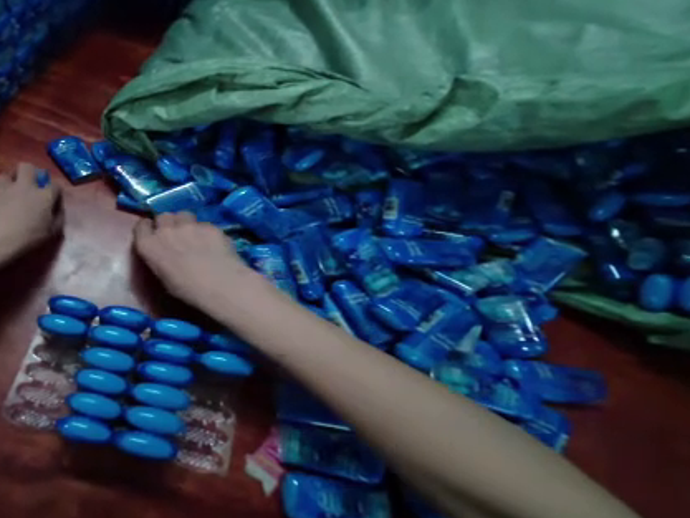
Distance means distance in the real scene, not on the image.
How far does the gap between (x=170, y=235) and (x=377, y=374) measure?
0.182 metres

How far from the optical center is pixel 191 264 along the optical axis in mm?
391

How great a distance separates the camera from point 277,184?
0.509 m

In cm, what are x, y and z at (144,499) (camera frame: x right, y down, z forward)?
(-13.5, 22.6, 38.5)

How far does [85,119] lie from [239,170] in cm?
19.5

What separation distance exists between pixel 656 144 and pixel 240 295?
44.4cm

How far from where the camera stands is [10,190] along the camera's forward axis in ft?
1.219

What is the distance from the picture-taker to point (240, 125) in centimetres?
51.5

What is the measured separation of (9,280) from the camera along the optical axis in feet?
1.338

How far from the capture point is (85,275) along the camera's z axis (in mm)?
442

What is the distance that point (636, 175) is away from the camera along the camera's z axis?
0.580m

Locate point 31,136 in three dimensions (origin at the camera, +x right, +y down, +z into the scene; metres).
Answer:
(-0.308, -0.166, 0.471)

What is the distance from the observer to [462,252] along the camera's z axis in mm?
538

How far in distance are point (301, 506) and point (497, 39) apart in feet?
1.727

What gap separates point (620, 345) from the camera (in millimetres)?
644

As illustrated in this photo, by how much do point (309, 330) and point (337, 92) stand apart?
0.228 m

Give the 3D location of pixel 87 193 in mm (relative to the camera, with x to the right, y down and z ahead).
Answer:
(-239, -80, 479)
